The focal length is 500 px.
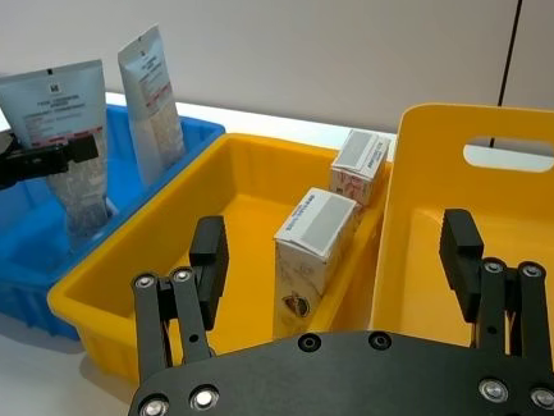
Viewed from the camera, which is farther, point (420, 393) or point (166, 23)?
point (166, 23)

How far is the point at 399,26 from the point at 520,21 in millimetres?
127

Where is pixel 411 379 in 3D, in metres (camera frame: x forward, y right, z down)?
(0.114, 0.030, 0.039)

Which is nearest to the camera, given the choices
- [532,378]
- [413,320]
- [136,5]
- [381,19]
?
[532,378]

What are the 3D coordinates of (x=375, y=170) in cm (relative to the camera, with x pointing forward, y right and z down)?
(34.6, 6.9, -2.6)

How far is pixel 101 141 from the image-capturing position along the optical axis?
0.39 m

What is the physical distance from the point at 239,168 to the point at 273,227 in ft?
0.22

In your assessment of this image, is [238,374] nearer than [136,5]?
Yes

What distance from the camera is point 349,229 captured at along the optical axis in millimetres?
322

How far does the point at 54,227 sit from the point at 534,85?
0.52 metres

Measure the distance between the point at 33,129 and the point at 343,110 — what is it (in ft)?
1.27

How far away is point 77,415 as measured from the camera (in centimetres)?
35.0

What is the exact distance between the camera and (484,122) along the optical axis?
1.303 ft

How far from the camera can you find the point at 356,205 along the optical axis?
0.32 meters

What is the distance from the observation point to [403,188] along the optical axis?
44.8 cm

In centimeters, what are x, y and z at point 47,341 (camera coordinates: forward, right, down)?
(39.6, -17.1, 9.9)

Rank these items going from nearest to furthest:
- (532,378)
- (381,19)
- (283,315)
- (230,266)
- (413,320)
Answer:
(532,378)
(283,315)
(413,320)
(230,266)
(381,19)

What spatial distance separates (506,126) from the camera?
0.39 metres

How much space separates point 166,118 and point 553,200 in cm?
35.3

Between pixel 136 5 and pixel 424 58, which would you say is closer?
pixel 424 58

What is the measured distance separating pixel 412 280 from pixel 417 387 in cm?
31.2

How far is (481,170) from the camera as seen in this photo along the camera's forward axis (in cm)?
44.1

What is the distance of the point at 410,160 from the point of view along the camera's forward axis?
0.44 m
